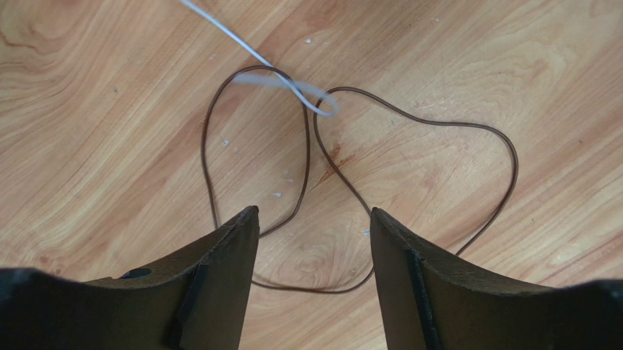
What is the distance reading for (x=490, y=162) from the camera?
16.7 cm

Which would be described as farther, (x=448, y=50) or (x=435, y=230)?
(x=435, y=230)

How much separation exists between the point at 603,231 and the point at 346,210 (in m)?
0.142

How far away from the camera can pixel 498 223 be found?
175 mm

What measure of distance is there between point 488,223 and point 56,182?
252 mm

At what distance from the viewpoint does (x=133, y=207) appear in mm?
187

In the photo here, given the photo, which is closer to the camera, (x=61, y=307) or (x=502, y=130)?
(x=61, y=307)

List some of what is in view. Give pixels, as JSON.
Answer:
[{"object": "whitish cable", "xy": [250, 48]}, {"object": "dark brown cable", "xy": [412, 118]}]

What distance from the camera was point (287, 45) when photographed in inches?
6.23

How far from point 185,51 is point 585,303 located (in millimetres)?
179

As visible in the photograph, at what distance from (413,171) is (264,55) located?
99 mm

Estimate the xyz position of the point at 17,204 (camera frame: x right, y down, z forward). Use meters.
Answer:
(-0.182, 0.016, 0.191)

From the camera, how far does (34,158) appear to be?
182 mm

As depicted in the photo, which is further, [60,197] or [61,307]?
[60,197]

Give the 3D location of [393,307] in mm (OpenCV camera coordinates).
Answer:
(26, 43, 104)

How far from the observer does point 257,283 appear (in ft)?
0.631

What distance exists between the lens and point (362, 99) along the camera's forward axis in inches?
6.40

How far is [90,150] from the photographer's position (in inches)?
7.04
